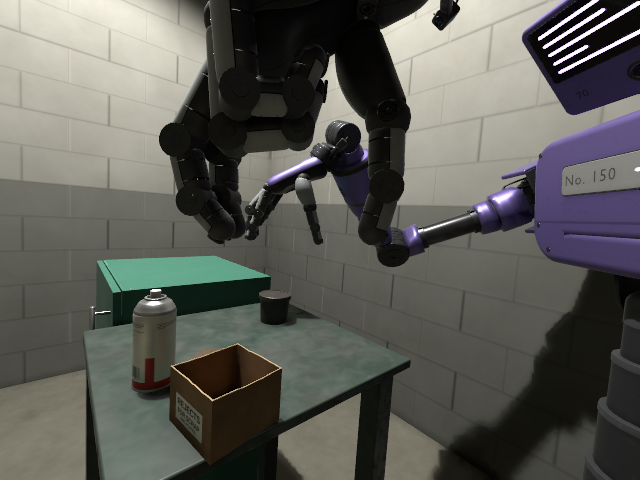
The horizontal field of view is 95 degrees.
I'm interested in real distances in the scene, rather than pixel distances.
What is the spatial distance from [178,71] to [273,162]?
0.97 metres

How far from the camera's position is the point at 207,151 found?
0.27m

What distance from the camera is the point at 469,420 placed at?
1.39 metres

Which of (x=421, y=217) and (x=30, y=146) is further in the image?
(x=30, y=146)

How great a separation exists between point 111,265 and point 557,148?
1421 mm

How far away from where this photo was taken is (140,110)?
2.02 metres

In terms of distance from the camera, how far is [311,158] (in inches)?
32.58

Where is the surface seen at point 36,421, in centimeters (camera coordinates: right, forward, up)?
(-143.3, 148.0, -91.7)

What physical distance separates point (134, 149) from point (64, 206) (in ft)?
1.82

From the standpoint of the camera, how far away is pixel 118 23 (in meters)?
1.90

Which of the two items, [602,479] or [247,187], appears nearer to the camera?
[602,479]

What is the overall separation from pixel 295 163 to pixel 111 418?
222.0cm

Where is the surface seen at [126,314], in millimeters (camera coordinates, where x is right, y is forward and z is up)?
(-502, 760, -193)

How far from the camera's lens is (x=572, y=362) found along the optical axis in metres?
1.11

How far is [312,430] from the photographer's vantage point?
1.54 m

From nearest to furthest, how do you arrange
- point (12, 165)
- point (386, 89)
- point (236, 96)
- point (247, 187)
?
1. point (236, 96)
2. point (386, 89)
3. point (12, 165)
4. point (247, 187)

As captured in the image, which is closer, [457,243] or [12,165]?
[457,243]

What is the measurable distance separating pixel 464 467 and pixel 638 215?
1383 mm

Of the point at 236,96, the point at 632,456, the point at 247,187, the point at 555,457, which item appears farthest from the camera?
the point at 247,187

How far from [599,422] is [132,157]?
8.377 feet

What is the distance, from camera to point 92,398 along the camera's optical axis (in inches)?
17.82

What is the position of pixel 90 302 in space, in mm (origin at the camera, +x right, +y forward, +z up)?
(-1528, 1950, -416)

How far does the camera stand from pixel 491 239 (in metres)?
1.32
